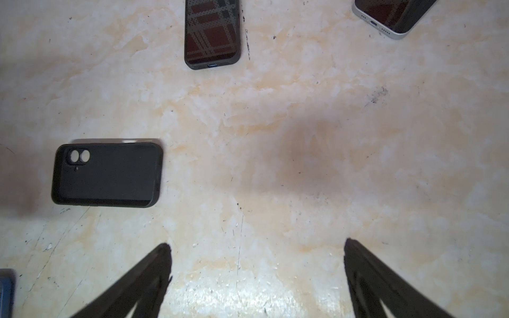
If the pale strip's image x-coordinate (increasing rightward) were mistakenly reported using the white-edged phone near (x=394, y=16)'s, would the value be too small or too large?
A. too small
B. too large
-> B. too large
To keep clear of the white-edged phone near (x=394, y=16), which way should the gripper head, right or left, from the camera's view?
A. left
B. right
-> A. left
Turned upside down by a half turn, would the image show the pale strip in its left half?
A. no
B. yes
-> A. no
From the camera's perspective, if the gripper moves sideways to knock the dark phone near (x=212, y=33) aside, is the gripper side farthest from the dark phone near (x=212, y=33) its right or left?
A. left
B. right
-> B. right
